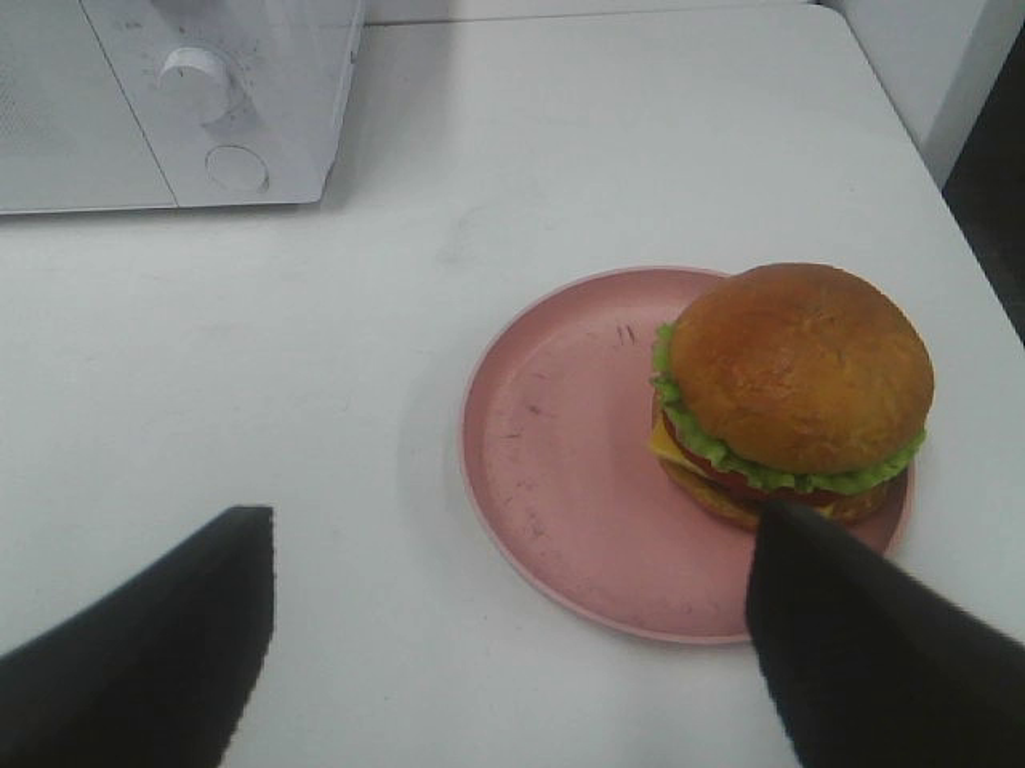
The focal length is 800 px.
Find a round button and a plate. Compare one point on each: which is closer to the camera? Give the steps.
Round button: pixel (236, 168), depth ~ 49.2 cm
Plate: pixel (574, 500), depth ~ 38.7 cm
Compare the depths: 38.7 < 49.2
Answer: plate
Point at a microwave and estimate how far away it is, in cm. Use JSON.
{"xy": [140, 103], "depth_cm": 45.6}
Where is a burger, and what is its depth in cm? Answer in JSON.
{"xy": [791, 383], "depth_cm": 31.8}
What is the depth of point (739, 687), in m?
0.334
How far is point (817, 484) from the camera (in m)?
0.328
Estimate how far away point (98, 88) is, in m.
0.450
